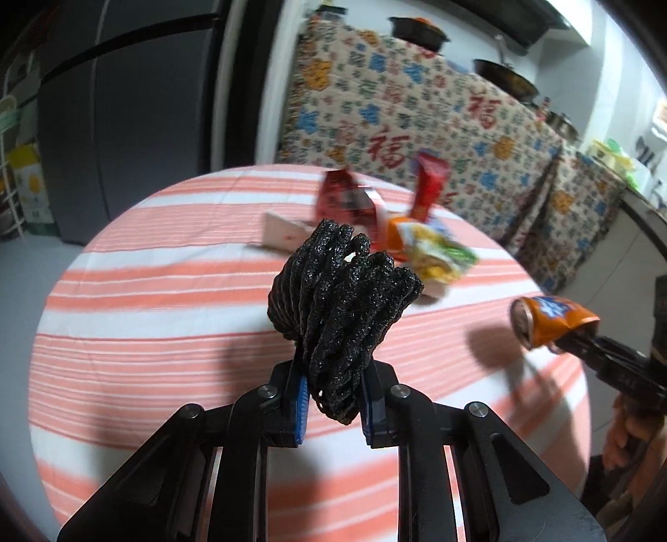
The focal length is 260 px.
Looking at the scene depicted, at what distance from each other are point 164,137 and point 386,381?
75.1 cm

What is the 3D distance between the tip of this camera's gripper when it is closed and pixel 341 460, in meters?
0.077

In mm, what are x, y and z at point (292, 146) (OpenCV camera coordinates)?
(-111, -366, 643)

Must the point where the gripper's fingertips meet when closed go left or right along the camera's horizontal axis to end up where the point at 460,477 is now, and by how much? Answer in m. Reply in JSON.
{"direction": "right", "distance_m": 0.039}

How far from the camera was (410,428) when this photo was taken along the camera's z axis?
0.061 m

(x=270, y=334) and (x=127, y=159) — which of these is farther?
(x=127, y=159)

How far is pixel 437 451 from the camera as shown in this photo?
5.1 centimetres

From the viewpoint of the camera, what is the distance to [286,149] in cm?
64.7

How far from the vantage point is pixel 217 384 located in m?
0.148

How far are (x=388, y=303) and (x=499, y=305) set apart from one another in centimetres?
27.9

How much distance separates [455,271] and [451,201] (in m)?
0.662

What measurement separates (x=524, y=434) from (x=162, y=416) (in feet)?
0.960

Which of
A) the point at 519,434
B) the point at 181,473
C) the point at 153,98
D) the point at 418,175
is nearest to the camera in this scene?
the point at 181,473

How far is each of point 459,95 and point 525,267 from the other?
0.689 meters

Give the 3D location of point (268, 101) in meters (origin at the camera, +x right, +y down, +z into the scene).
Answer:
(-0.158, -0.440, 0.520)

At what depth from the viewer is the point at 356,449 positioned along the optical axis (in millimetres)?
139

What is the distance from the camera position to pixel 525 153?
61.5 centimetres

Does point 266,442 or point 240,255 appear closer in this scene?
point 266,442

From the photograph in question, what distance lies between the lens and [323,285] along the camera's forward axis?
9.2cm

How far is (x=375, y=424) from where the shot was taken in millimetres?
68

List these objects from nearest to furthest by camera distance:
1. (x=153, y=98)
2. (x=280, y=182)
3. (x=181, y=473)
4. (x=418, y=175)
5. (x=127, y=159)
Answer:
(x=181, y=473) → (x=418, y=175) → (x=280, y=182) → (x=153, y=98) → (x=127, y=159)

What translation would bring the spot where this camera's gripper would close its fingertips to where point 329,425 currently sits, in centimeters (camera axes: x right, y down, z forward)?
(-0.2, 5.9, 1.7)

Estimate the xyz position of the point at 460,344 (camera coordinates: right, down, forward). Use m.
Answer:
(0.124, 0.063, 0.223)

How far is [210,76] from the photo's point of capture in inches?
16.82

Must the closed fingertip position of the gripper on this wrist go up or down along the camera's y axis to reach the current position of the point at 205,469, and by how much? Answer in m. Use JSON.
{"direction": "down", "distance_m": 0.024}

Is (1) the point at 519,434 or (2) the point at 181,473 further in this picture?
(1) the point at 519,434
